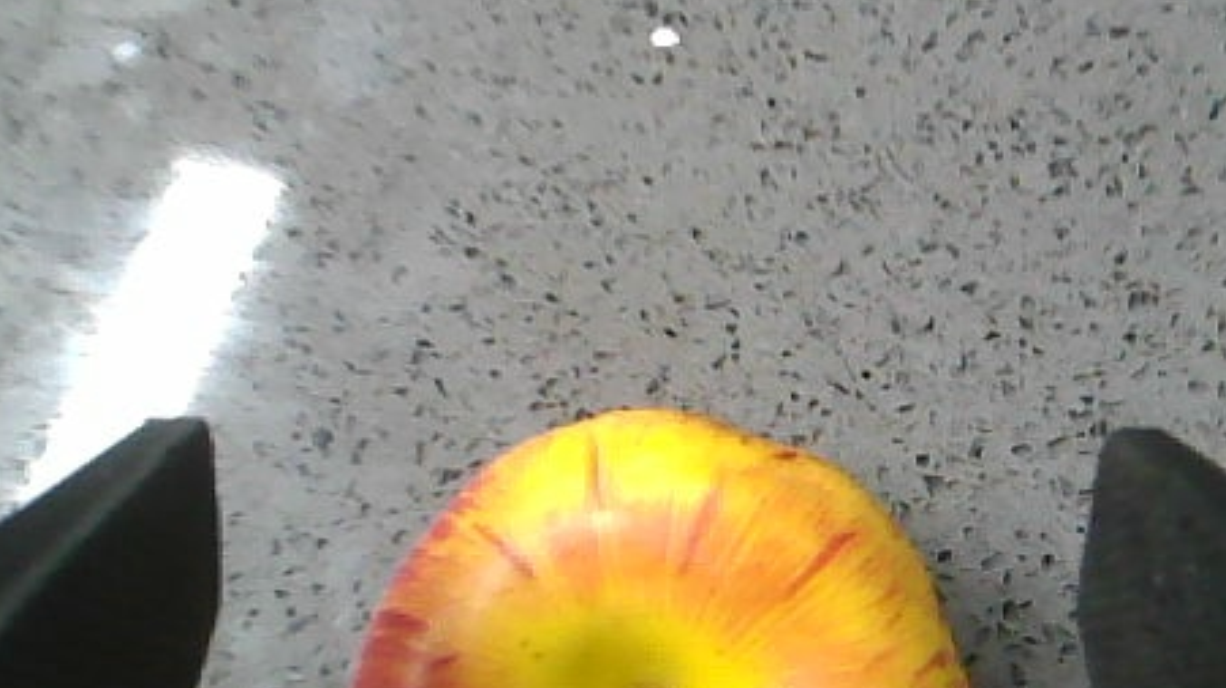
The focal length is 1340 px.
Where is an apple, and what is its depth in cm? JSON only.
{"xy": [661, 651], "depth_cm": 14.1}
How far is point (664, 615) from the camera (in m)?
0.14
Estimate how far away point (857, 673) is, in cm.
13.8
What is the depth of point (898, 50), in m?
0.24
